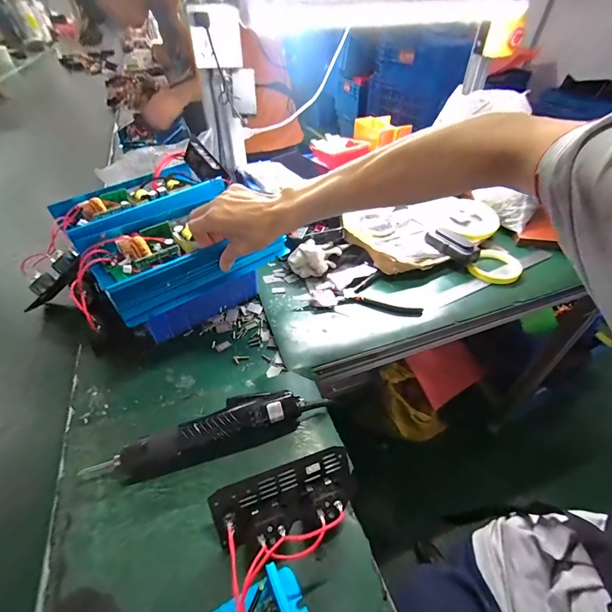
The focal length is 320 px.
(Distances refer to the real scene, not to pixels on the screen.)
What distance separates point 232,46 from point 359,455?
3.563ft

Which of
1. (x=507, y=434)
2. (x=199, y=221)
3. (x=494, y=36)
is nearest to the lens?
(x=199, y=221)

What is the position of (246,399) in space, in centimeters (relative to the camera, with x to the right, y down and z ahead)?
(-7.1, 11.1, 38.4)

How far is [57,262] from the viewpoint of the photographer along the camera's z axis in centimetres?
53.5

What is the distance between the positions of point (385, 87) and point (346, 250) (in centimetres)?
206.8

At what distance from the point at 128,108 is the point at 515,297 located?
1.709m

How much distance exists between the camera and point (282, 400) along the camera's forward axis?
1.249 ft

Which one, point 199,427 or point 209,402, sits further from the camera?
point 209,402

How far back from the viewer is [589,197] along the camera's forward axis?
23.1cm

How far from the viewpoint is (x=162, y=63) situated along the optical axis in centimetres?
212.6

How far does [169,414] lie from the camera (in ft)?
1.320

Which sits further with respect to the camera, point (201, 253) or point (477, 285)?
point (477, 285)

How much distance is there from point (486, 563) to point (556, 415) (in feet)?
2.388

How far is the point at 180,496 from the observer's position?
1.116 feet

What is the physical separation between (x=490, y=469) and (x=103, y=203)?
47.42 inches

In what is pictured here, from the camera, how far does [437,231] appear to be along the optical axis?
64.7 cm

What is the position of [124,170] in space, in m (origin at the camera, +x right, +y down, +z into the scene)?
(-0.410, -0.306, 0.730)

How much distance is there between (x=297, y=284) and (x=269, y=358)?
17.4 centimetres

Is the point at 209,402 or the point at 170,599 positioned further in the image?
the point at 209,402

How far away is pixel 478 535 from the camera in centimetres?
42.4

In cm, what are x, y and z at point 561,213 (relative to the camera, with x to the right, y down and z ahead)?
(20.1, -7.3, 25.4)

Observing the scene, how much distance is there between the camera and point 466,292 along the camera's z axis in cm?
58.7

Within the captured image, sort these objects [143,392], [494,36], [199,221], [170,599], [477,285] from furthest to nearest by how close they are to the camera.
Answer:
[494,36]
[477,285]
[143,392]
[199,221]
[170,599]
